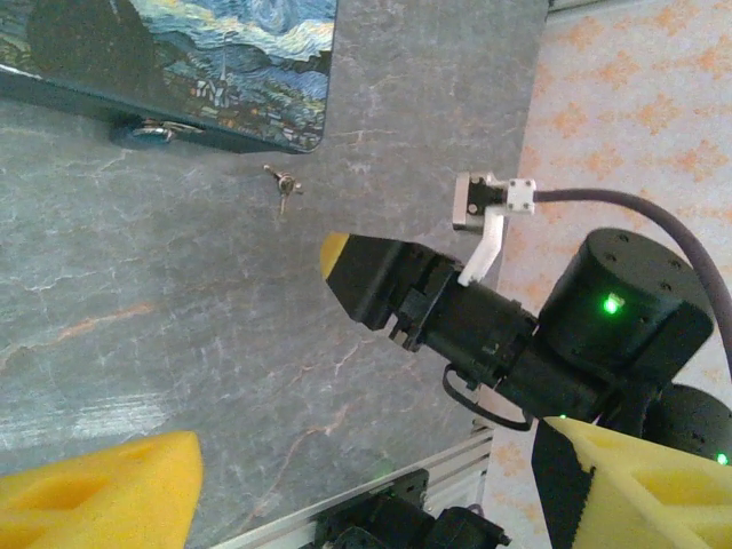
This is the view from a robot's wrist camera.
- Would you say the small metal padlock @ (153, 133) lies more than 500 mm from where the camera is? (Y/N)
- N
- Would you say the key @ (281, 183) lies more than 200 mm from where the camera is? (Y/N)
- Y
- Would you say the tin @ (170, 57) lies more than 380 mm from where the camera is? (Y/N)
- N
